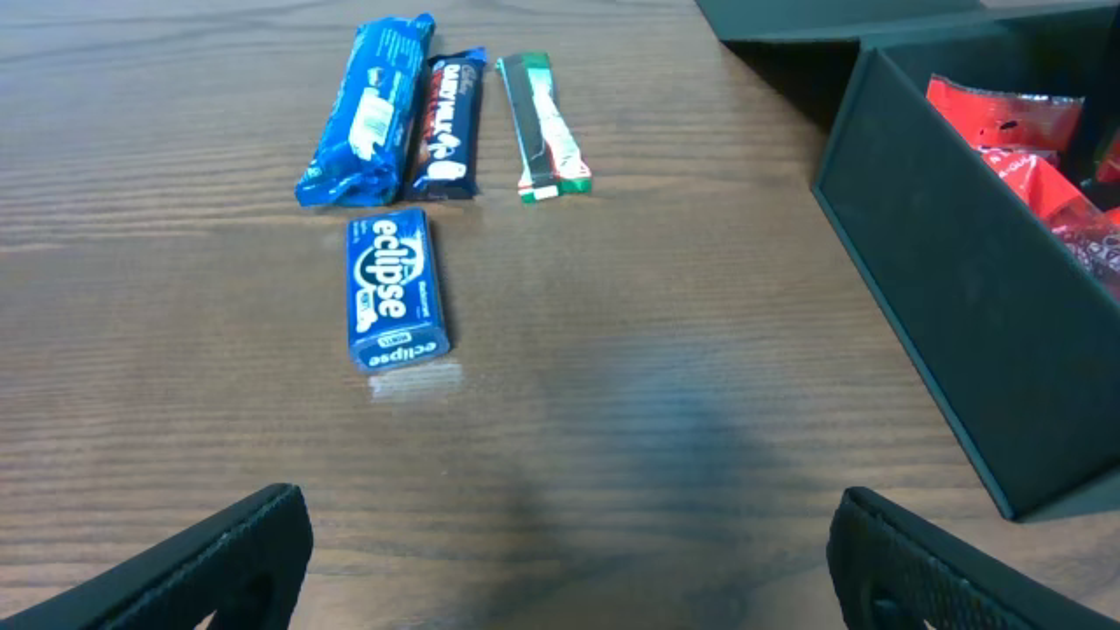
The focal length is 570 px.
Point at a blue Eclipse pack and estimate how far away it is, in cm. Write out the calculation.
Location: (398, 331)
Edge pixels: (349, 297), (435, 282)
Size in pixels = √((435 - 349)² + (297 - 282)²) = 87 px
Physical size ≈ 3.7 cm
Depth = focal length × physical size / size in pixels = 570 × 3.7 / 87 = 24.2 cm
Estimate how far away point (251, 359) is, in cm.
25.5
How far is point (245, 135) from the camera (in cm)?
36.1
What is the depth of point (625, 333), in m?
0.254
